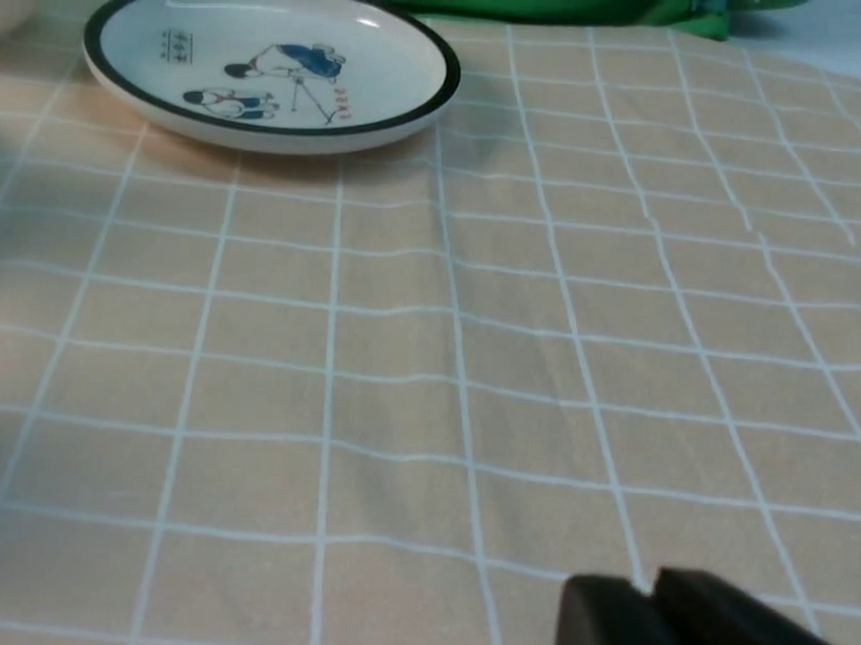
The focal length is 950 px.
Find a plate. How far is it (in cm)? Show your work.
Pixel: (289, 77)
Opposite edges: (97, 77), (458, 77)
Size in pixels = 458 - 97 = 361 px
True size ~ 17.6 cm
Depth = focal length * true size / size in pixels = 950 * 17.6 / 361 = 46.3 cm
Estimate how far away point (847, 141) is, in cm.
51.5
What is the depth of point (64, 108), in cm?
46.4
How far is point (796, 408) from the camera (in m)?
0.349
